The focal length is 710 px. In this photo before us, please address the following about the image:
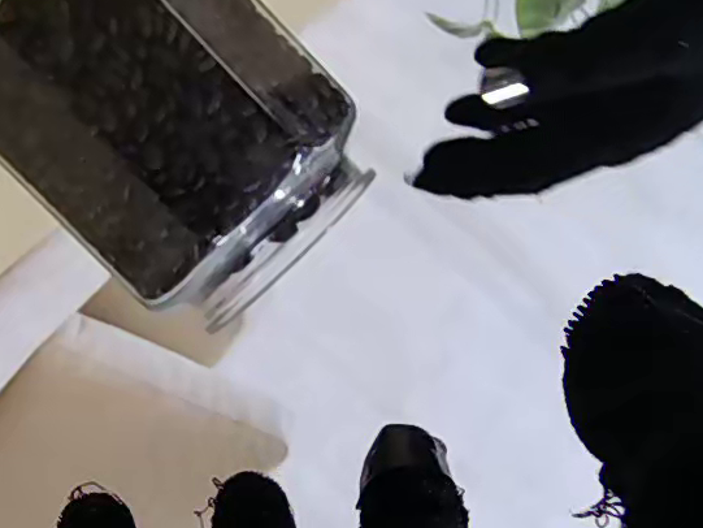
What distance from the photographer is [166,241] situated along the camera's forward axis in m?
0.247

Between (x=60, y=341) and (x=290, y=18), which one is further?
(x=290, y=18)

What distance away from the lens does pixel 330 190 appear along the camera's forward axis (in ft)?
0.874

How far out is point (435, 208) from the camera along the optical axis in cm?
79.0

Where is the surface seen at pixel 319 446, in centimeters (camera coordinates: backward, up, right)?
(-60.7, -15.9, -2.9)

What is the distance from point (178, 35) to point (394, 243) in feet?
1.697

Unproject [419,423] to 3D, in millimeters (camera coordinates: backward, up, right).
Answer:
(-662, -148, 61)

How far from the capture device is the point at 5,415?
20.26 inches

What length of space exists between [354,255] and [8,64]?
498 mm

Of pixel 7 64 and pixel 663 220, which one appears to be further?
pixel 663 220

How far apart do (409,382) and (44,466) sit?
13.17 inches

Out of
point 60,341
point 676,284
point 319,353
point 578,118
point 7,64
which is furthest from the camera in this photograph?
point 676,284

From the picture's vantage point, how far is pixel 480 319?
2.452 ft

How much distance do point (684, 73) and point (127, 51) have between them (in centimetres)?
21.5

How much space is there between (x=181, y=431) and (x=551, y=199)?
1.751ft

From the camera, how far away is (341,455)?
2.006ft

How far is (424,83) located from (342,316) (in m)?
0.343

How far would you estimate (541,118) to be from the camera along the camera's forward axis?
341 mm

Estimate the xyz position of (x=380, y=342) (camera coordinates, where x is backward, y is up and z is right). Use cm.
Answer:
(-68.1, -7.6, 2.5)

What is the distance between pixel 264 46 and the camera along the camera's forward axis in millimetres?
260

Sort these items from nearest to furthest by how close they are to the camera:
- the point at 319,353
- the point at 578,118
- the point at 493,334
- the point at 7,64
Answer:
1. the point at 7,64
2. the point at 578,118
3. the point at 319,353
4. the point at 493,334

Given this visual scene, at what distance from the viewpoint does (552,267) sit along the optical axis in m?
0.831

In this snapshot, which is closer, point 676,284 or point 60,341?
point 60,341
